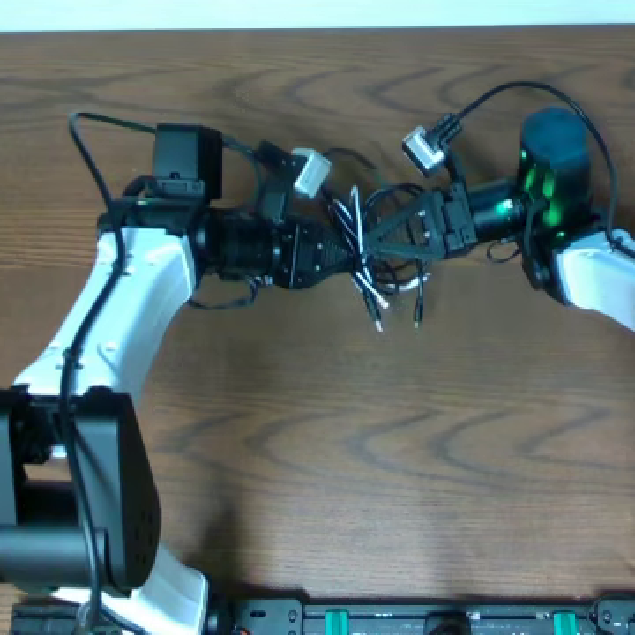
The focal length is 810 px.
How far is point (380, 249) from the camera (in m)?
0.780
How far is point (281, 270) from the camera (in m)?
0.746
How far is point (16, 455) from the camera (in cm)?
49.1
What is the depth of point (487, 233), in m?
0.770
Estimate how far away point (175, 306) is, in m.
0.598
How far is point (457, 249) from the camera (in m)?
0.741
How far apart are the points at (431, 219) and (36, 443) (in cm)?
42.0
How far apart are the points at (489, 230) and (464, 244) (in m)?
0.044
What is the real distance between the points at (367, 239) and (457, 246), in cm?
9.4
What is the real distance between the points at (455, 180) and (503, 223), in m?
0.065
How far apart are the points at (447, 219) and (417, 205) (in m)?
0.034
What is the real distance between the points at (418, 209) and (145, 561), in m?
0.417
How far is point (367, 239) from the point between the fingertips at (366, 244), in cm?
0.6
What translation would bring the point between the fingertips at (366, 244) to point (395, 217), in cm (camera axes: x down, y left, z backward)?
-2.5, -2.9, 0.9
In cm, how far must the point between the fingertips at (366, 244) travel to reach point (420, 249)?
5.5
